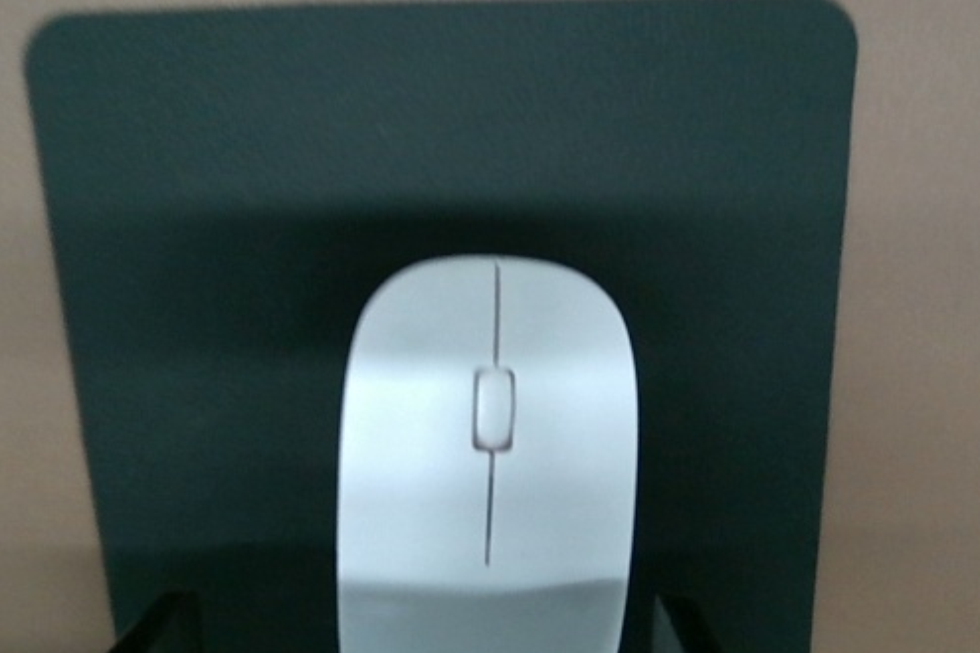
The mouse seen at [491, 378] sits 5.8 centimetres from the gripper's fingertips.
